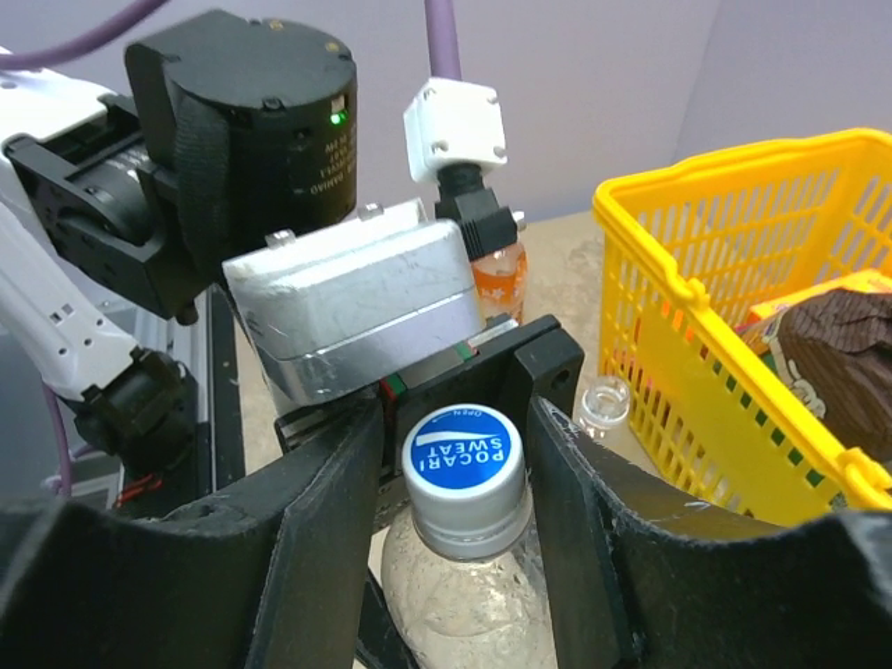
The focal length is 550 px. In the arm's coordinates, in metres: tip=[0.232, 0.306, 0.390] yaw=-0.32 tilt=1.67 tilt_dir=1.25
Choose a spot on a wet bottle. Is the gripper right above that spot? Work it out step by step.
Wet bottle: at (463, 579)
Going straight down, the gripper lands at: (451, 408)
Gap right in the image ≈ 0.003 m
Gap up in the image ≈ -0.037 m
Image right, in the arm's axes = (cos(yaw), sin(yaw)) = (cos(-0.32), sin(-0.32)) = (0.949, -0.315)
Image up, in the arm's axes = (-sin(yaw), cos(yaw)) = (0.315, 0.949)
Move = gap right * image right + gap up * image up = 0.003 * (0.949, -0.315) + (-0.037) * (0.315, 0.949) = (-0.009, -0.036) m
Target = tip + move = (0.232, 0.306) + (-0.009, -0.036) = (0.223, 0.270) m
Distance to move = sqrt((-0.009)^2 + (-0.036)^2) = 0.037 m
Lined up (within 0.02 m)? 0.037 >= 0.02, so no
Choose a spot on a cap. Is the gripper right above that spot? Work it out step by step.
Cap: at (463, 452)
Going straight down, the gripper lands at: (451, 408)
Gap right in the image ≈ 0.004 m
Gap up in the image ≈ -0.021 m
Image right, in the arm's axes = (cos(yaw), sin(yaw)) = (cos(-0.32), sin(-0.32)) = (0.949, -0.315)
Image up, in the arm's axes = (-sin(yaw), cos(yaw)) = (0.315, 0.949)
Move = gap right * image right + gap up * image up = 0.004 * (0.949, -0.315) + (-0.021) * (0.315, 0.949) = (-0.003, -0.021) m
Target = tip + move = (0.232, 0.306) + (-0.003, -0.021) = (0.229, 0.285) m
Distance to move = sqrt((-0.003)^2 + (-0.021)^2) = 0.021 m
Lined up (within 0.02 m)? 0.021 >= 0.02, so no
